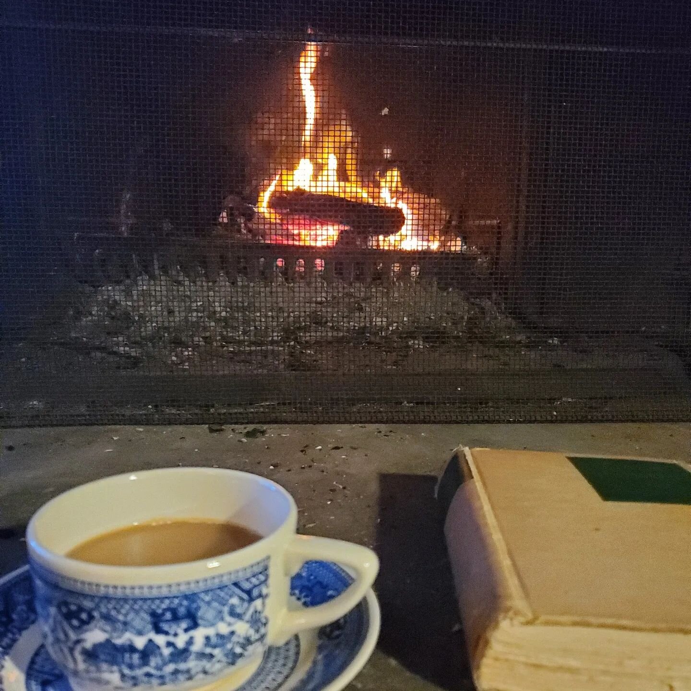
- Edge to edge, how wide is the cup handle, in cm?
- 2.8 cm
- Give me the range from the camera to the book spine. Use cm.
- 39.5 cm
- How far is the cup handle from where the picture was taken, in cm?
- 34.2 cm
